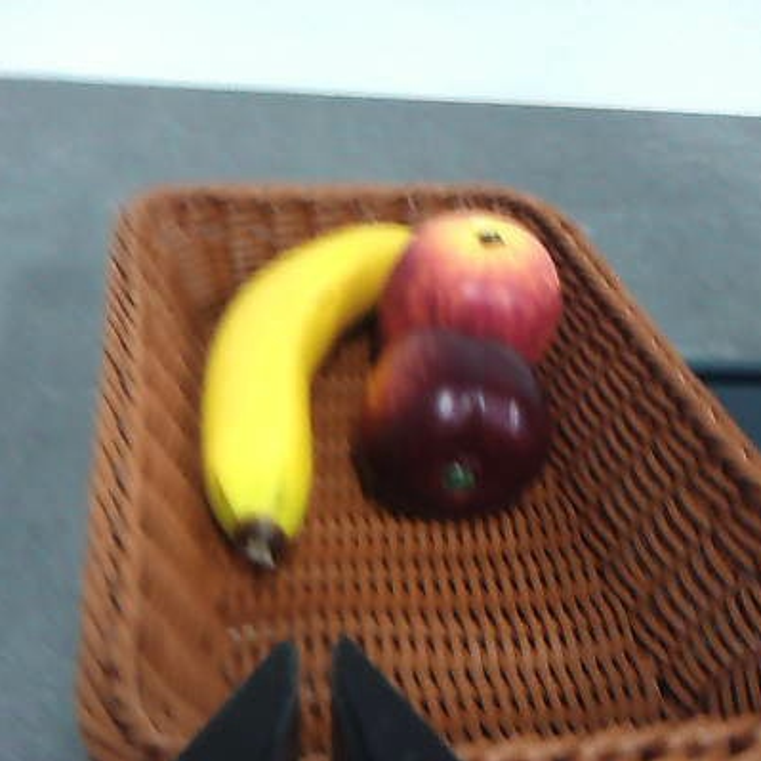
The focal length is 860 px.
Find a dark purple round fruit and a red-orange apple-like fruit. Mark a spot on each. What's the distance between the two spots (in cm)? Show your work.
Dark purple round fruit: pixel (452, 422), depth ~ 27.1 cm
Red-orange apple-like fruit: pixel (473, 285), depth ~ 31.0 cm
Difference in the image plane ~ 5.3 cm
Depth difference = 31.0 - 27.1 = 3.9 cm
Distance = sqrt(difference in the image plane**2 + depth difference**2) = sqrt(5.3**2 + 3.9**2) = 6.6 cm
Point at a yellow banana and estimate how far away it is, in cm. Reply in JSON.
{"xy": [266, 382], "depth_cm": 28.5}
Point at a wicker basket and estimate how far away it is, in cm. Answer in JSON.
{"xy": [607, 575], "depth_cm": 28.6}
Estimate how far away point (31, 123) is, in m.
0.579
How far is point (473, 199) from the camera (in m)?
0.392
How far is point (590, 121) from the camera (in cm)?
67.5
